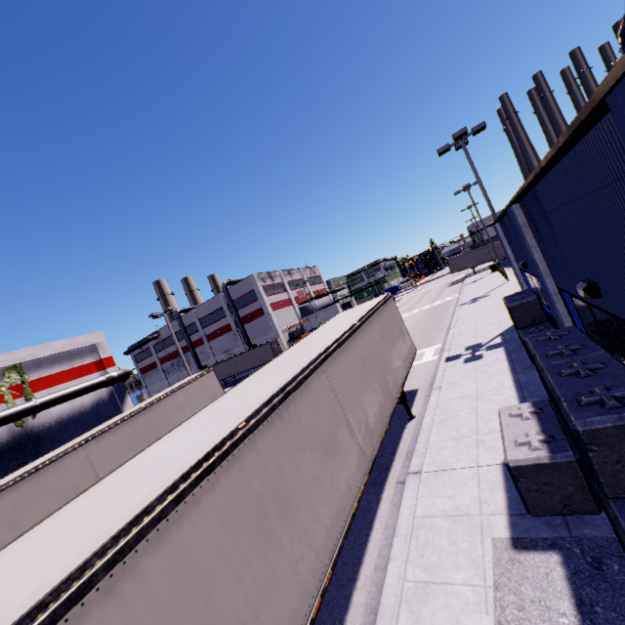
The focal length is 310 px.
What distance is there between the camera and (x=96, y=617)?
261cm

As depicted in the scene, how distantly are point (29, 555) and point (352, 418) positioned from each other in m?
5.46

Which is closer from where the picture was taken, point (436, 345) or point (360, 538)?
point (360, 538)

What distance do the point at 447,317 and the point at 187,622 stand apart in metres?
26.5

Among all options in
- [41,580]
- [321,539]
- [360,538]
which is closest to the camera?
[41,580]

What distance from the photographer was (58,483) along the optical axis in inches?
462

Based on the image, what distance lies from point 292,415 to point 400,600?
325 centimetres

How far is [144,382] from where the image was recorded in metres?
71.2

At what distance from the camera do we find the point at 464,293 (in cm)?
3475

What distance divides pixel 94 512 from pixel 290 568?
2.66 meters

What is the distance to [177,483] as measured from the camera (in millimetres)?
3557

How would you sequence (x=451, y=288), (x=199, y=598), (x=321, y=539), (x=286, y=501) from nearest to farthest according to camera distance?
(x=199, y=598), (x=286, y=501), (x=321, y=539), (x=451, y=288)

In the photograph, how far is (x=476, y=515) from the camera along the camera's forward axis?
5.65 m

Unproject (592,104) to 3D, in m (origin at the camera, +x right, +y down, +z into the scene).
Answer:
(2.09, -1.56, 2.34)

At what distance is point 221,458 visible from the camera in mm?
4062

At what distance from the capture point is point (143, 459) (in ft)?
17.1

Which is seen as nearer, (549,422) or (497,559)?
(497,559)

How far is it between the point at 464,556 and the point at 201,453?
4.54 m

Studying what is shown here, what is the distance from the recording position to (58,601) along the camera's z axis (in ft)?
8.11

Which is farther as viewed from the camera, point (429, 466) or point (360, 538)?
point (429, 466)

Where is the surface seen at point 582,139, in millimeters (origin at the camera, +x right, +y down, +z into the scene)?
(2918, -1873, 3377)

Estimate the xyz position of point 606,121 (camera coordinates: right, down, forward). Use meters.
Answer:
(2.64, -1.71, 2.80)

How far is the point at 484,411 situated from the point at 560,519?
397 cm
